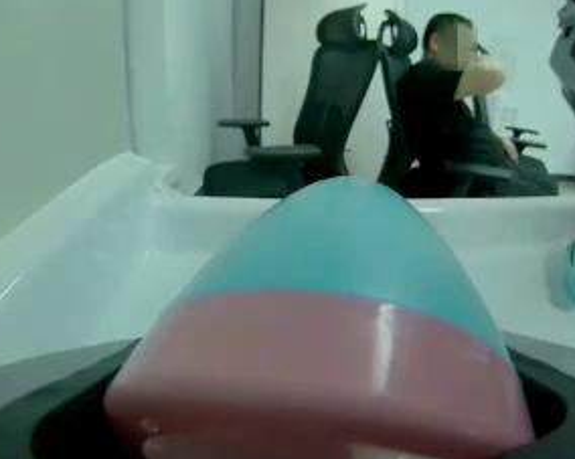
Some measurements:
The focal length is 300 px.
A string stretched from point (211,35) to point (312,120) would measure 5 ft.
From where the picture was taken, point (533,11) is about 6 ft away.
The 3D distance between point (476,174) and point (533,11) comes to 8 ft.
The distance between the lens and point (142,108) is 5 ft.
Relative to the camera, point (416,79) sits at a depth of 3 ft.
